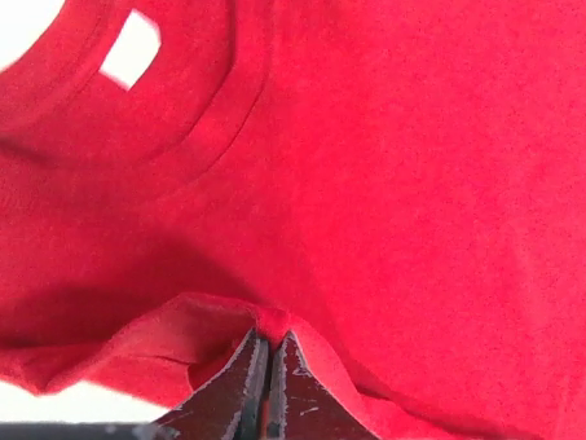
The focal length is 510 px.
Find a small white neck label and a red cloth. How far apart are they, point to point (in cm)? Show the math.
Small white neck label: at (135, 49), depth ~ 23.5 cm
Red cloth: at (436, 172), depth ~ 32.4 cm
Gap across the image ~ 17.0 cm
Depth gap = 32.4 - 23.5 = 8.9 cm
Total distance = sqrt(gap across the image**2 + depth gap**2) = sqrt(17.0**2 + 8.9**2) = 19.2 cm
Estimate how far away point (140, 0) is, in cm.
22.9
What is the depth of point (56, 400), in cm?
27.8
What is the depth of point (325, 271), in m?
0.31
